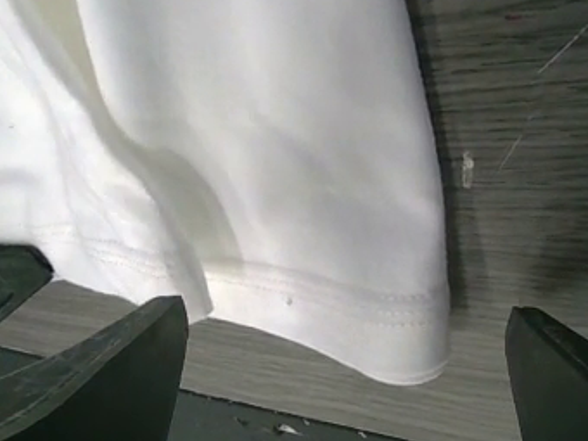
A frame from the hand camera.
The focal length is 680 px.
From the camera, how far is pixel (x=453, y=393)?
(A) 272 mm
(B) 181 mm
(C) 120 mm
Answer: (B) 181 mm
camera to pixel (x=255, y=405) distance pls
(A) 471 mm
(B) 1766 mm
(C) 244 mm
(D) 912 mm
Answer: (C) 244 mm
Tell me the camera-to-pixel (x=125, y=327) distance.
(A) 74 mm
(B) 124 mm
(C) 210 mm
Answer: (B) 124 mm
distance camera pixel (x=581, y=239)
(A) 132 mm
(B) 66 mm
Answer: (A) 132 mm
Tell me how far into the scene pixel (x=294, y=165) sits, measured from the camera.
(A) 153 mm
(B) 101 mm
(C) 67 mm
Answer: (A) 153 mm
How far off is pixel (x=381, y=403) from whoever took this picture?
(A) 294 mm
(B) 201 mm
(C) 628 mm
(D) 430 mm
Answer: (B) 201 mm
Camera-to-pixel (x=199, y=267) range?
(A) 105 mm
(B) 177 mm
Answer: (B) 177 mm
